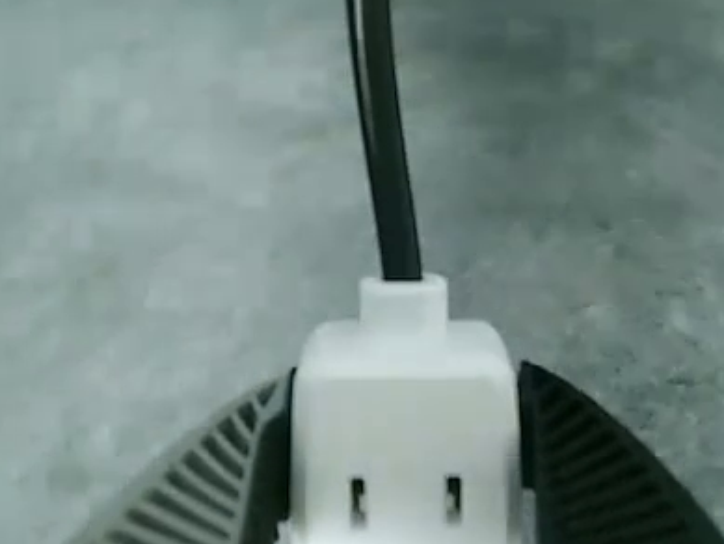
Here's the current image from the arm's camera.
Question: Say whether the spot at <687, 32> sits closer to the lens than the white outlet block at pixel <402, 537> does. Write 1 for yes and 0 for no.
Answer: 0

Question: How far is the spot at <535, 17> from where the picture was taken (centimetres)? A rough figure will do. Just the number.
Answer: 17

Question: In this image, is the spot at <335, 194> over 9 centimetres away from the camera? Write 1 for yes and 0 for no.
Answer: 1

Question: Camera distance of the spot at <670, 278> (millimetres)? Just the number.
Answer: 199

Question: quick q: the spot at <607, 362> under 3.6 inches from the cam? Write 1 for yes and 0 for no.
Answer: 0

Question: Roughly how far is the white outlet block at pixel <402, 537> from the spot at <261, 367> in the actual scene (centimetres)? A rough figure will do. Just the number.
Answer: 11

